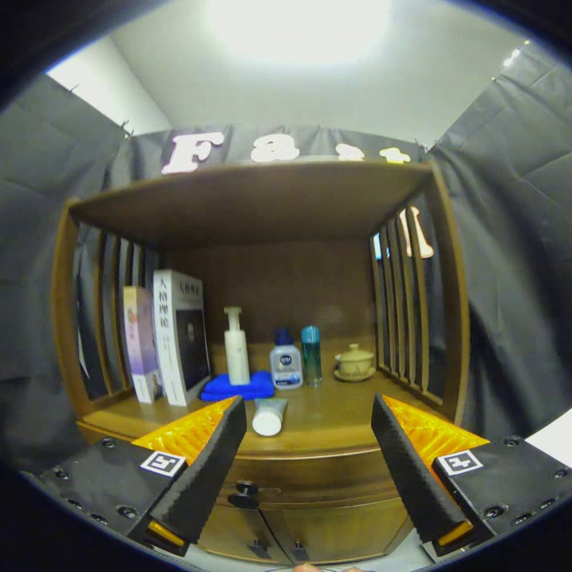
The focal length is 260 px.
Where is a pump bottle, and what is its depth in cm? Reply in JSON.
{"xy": [235, 345], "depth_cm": 49.2}
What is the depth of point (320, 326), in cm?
61.1
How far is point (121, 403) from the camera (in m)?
0.342
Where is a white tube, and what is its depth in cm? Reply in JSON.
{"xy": [269, 416], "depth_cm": 30.4}
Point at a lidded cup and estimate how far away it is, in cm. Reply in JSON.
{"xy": [353, 363], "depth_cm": 50.5}
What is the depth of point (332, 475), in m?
0.239
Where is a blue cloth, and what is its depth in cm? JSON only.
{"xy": [226, 390], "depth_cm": 43.0}
